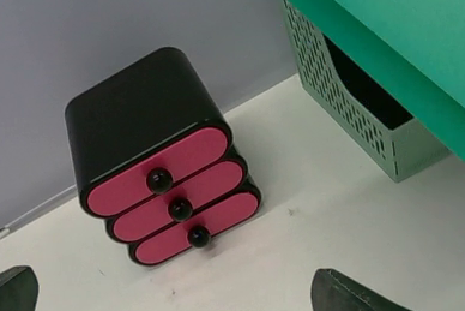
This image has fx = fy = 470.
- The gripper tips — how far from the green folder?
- 14.7cm.
